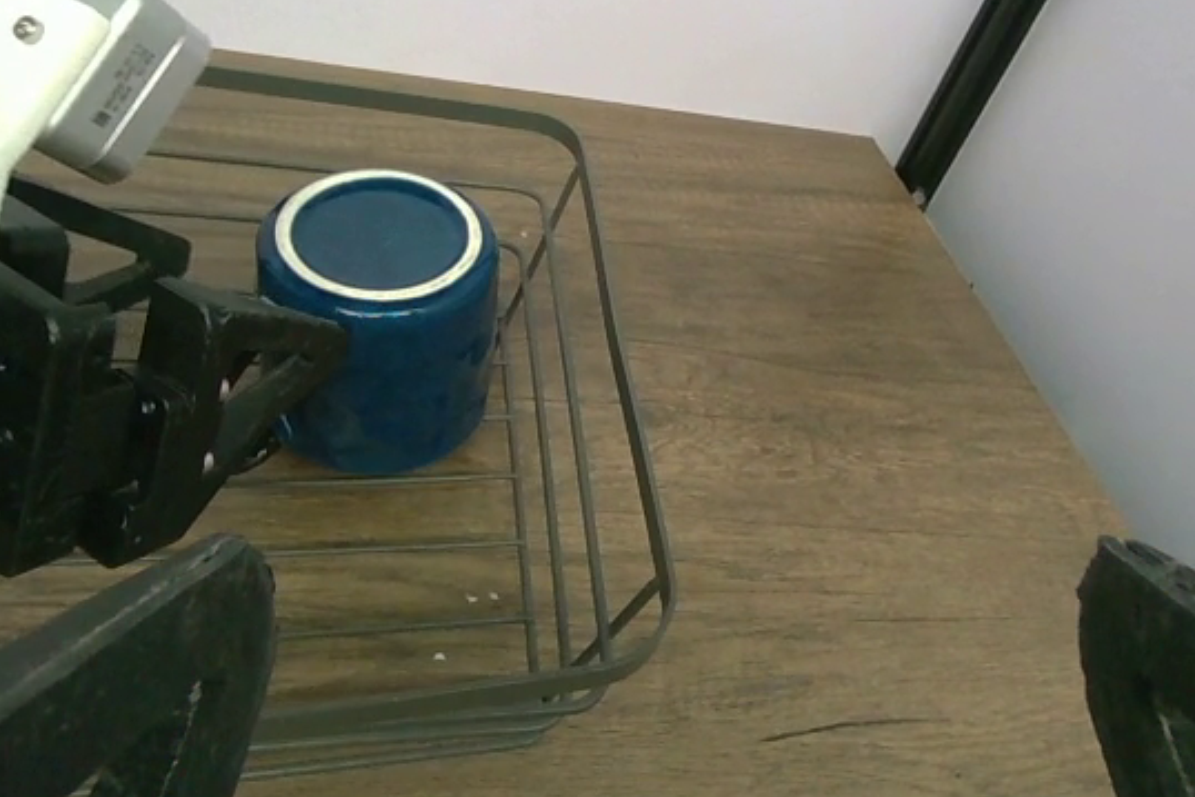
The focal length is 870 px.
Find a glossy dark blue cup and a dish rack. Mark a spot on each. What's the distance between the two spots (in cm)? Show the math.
Glossy dark blue cup: at (383, 251), depth ~ 30.2 cm
Dish rack: at (467, 600), depth ~ 32.7 cm
Gap in the image plane ~ 13.3 cm
Depth gap = 32.7 - 30.2 = 2.5 cm
Distance = sqrt(gap in the image plane**2 + depth gap**2) = sqrt(13.3**2 + 2.5**2) = 13.5 cm
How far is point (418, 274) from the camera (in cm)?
29.8
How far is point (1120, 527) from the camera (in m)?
0.451
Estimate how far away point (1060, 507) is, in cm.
44.9
